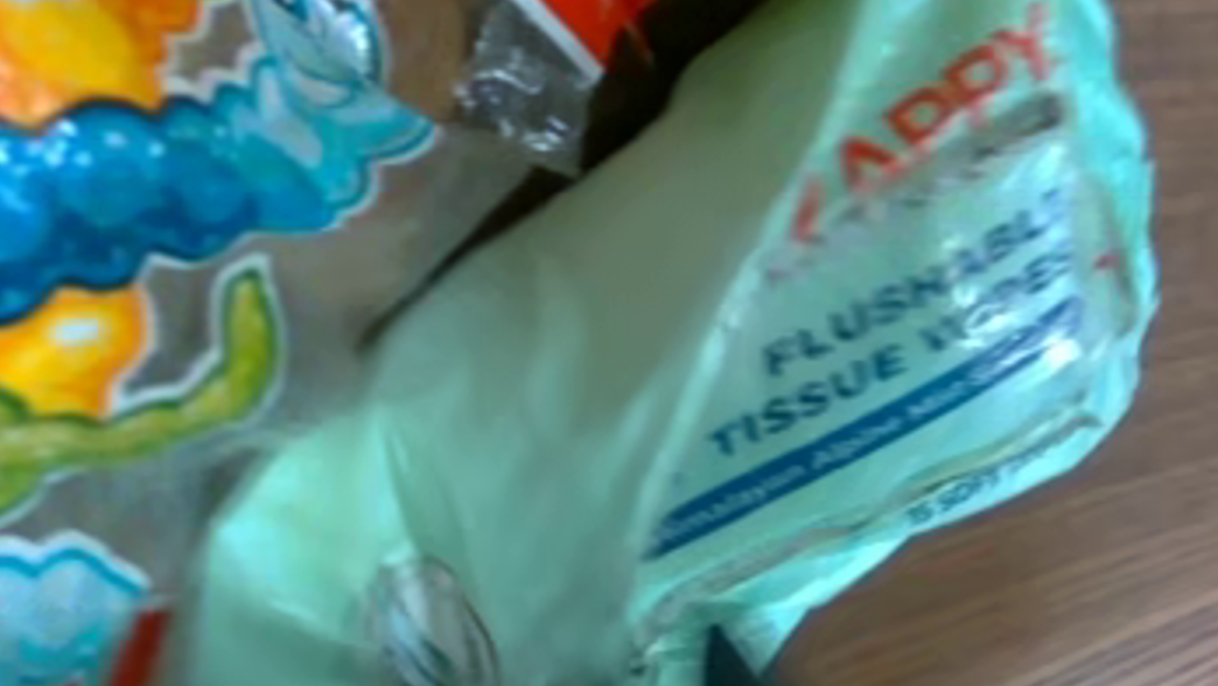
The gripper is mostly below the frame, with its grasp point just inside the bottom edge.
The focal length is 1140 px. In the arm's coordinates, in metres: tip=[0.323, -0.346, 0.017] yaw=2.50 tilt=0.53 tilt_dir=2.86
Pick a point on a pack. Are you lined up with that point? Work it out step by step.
Pack: at (862, 334)
Spot straight below the gripper: (406, 517)
Error right in the picture: about 0.023 m
Error up in the picture: about 0.030 m
Picture right, in the arm's axes = (cos(yaw), sin(yaw)) = (cos(2.50), sin(2.50)) = (-0.801, 0.598)
Picture up, in the arm's axes = (-sin(yaw), cos(yaw)) = (-0.598, -0.801)
Move = error right * picture right + error up * picture up = 0.023 * (-0.801, 0.598) + 0.030 * (-0.598, -0.801) = (-0.036, -0.010) m
New position = tip + move = (0.323, -0.346) + (-0.036, -0.010) = (0.287, -0.356) m
Distance to move = sqrt((-0.036)^2 + (-0.010)^2) = 0.037 m
Lined up (within 0.02 m)? 0.037 >= 0.02, so no
